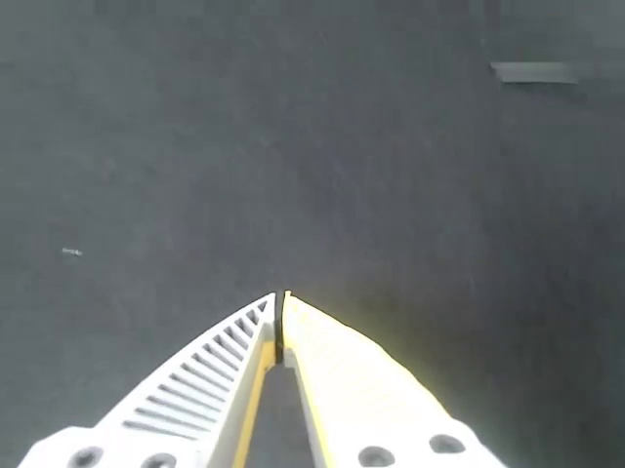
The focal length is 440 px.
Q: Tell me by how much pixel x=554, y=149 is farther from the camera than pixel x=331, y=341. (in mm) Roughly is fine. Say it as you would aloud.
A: One hundred thirteen millimetres.
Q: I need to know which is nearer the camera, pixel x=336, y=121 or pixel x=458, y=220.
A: Pixel x=458, y=220.
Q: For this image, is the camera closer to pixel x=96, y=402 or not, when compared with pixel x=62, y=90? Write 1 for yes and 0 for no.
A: 1
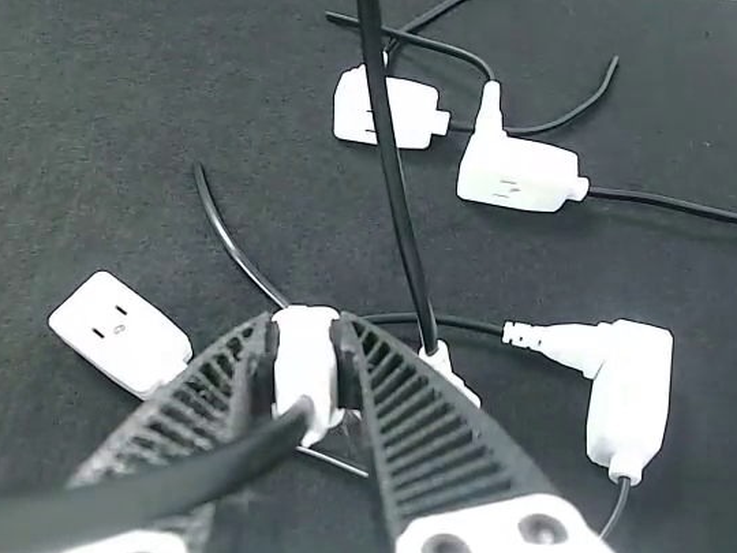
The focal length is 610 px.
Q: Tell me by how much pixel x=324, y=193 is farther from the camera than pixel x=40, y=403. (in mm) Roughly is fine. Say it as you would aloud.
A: Forty-seven millimetres.
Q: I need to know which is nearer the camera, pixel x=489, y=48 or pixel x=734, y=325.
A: Pixel x=734, y=325.
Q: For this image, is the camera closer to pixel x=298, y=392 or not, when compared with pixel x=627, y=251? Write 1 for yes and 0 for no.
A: 1
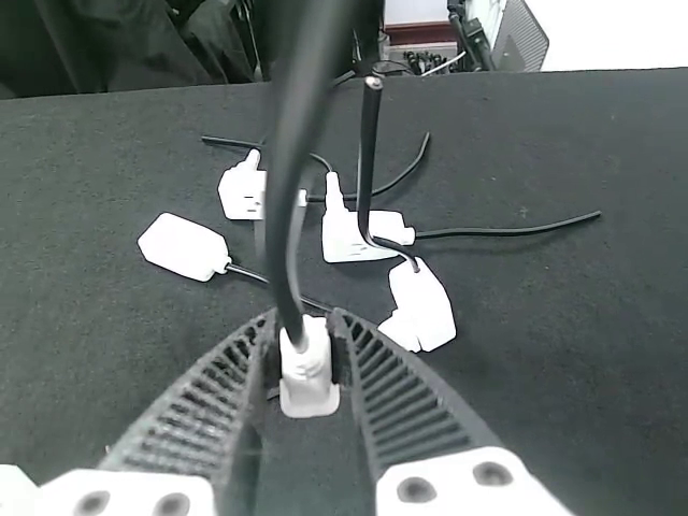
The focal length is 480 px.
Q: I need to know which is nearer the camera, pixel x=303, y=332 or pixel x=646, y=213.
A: Pixel x=303, y=332.
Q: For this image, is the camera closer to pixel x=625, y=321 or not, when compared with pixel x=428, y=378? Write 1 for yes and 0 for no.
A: 0
